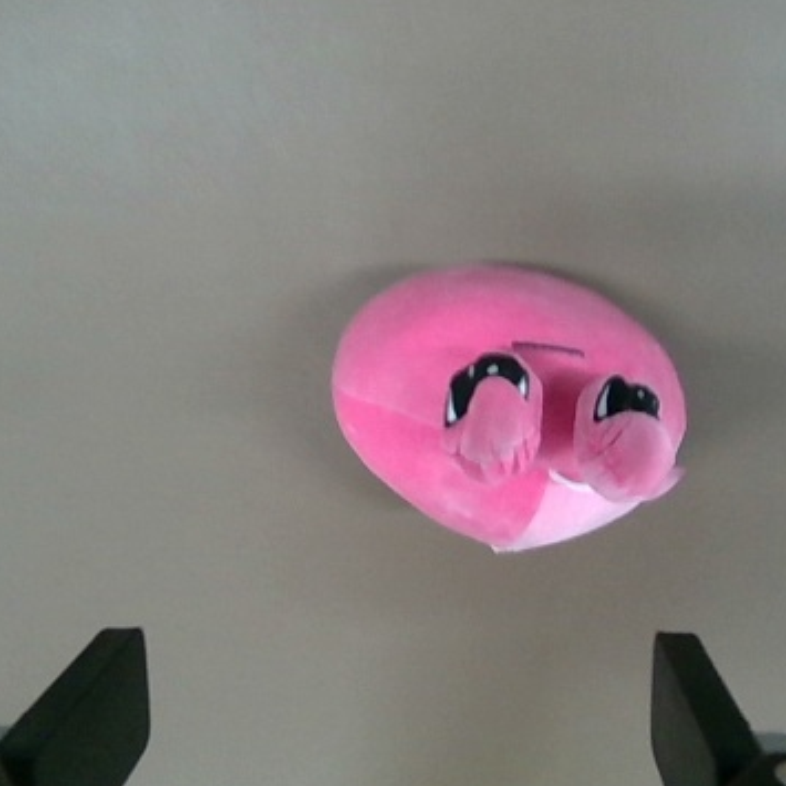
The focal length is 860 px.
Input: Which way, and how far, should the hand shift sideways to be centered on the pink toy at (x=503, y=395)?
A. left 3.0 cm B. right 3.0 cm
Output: B
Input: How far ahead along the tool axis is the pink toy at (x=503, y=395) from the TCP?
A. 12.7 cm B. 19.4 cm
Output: B
